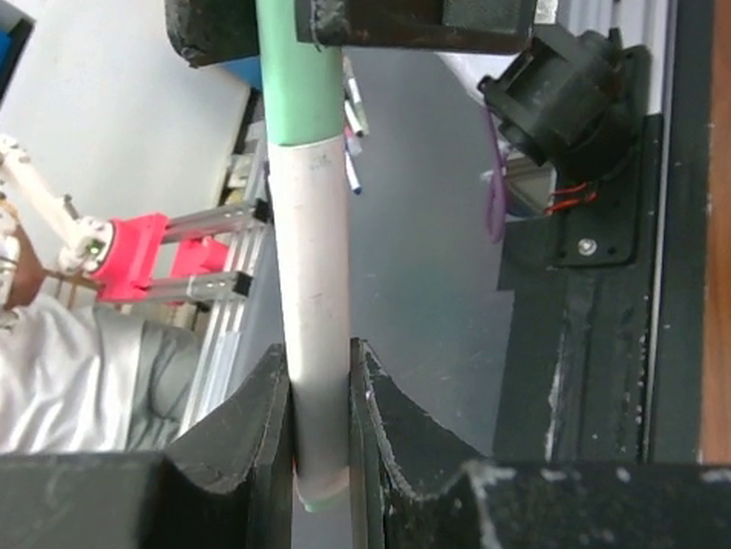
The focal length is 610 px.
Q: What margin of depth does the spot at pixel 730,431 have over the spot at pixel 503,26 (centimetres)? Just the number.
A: 26.0
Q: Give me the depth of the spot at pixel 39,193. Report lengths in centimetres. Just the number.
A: 95.6
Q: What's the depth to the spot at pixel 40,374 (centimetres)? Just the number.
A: 105.6
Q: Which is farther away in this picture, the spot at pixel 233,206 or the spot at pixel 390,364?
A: spot at pixel 233,206
